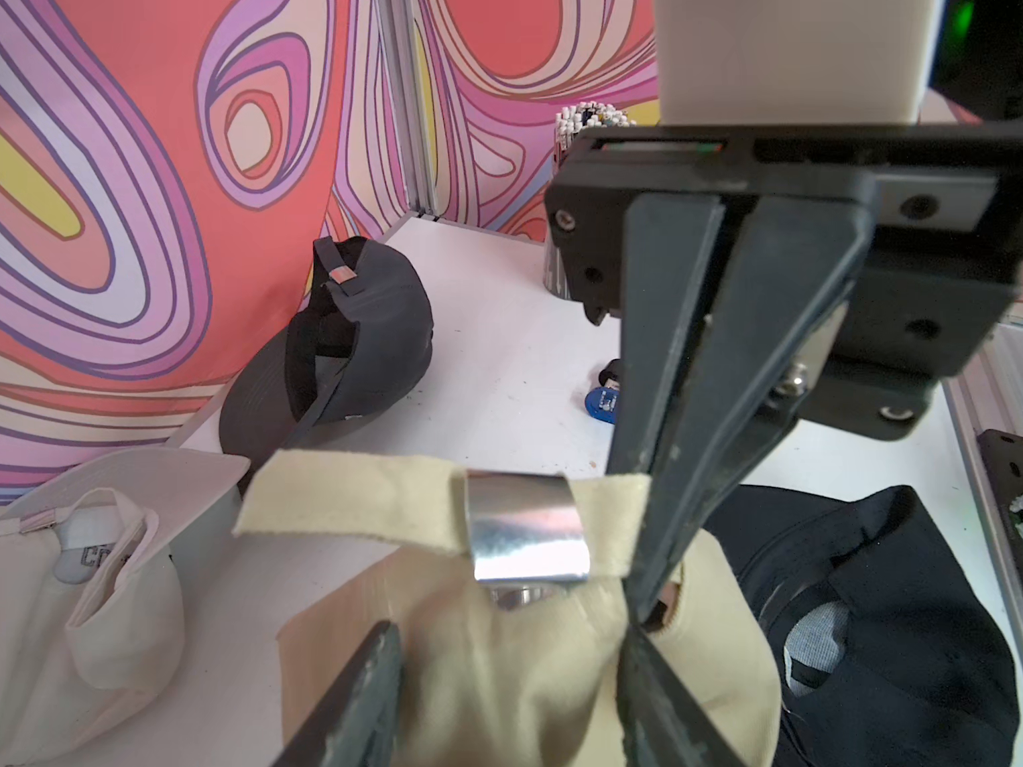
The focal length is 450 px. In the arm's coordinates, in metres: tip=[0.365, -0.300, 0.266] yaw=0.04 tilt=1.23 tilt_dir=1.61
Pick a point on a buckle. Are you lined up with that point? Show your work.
Buckle: at (525, 532)
Spot straight below the gripper: (502, 649)
Error right in the picture ~ 0.004 m
Error up in the picture ~ 0.009 m
Picture right, in the arm's axes = (cos(yaw), sin(yaw)) = (cos(0.04), sin(0.04)) = (0.999, 0.040)
Picture up, in the arm's axes = (-sin(yaw), cos(yaw)) = (-0.040, 0.999)
Move = error right * picture right + error up * picture up = 0.004 * (0.999, 0.040) + 0.009 * (-0.040, 0.999) = (0.004, 0.009) m
Goal = tip + move = (0.365, -0.300) + (0.004, 0.009) = (0.369, -0.291) m
Length of the move = sqrt(0.004**2 + 0.009**2) = 0.010 m
Lined up (within 0.02 m)? 0.010 < 0.02, so yes
